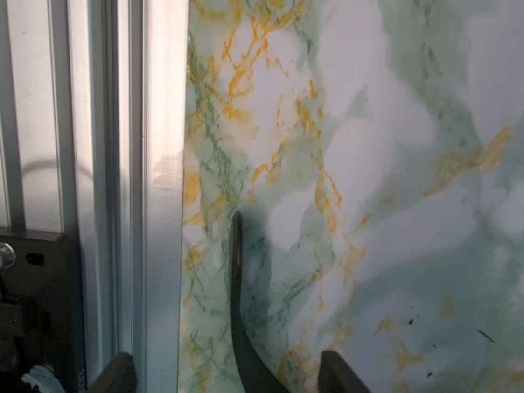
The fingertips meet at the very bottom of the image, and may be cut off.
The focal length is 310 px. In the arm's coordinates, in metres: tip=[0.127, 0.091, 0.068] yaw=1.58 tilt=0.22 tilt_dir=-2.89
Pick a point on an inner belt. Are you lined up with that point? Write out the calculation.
Inner belt: at (236, 305)
Where the gripper would land: (224, 273)
Error right in the image ≈ 0.006 m
Error up in the image ≈ -0.012 m
Image right, in the arm's axes = (cos(yaw), sin(yaw)) = (cos(1.58), sin(1.58)) = (-0.009, 1.000)
Image up, in the arm's axes = (-sin(yaw), cos(yaw)) = (-1.000, -0.009)
Move = error right × image right + error up × image up = 0.006 × (-0.009, 1.000) + (-0.012) × (-1.000, -0.009) = (0.012, 0.006) m
Goal = tip + move = (0.127, 0.091) + (0.012, 0.006) = (0.139, 0.097) m
Distance to move = √(0.012² + 0.006²) = 0.013 m
Lined up (within 0.02 m)? 0.013 < 0.02, so yes
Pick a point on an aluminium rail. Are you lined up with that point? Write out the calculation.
Aluminium rail: at (93, 111)
Where the gripper would land: (224, 273)
Error right in the image ≈ -0.060 m
Error up in the image ≈ 0.071 m
Image right, in the arm's axes = (cos(yaw), sin(yaw)) = (cos(1.58), sin(1.58)) = (-0.009, 1.000)
Image up, in the arm's axes = (-sin(yaw), cos(yaw)) = (-1.000, -0.009)
Move = error right × image right + error up × image up = -0.060 × (-0.009, 1.000) + 0.071 × (-1.000, -0.009) = (-0.070, -0.061) m
Goal = tip + move = (0.127, 0.091) + (-0.070, -0.061) = (0.057, 0.030) m
Distance to move = √((-0.070)² + (-0.061)²) = 0.093 m
Lined up (within 0.02 m)? 0.093 ≥ 0.02, so no
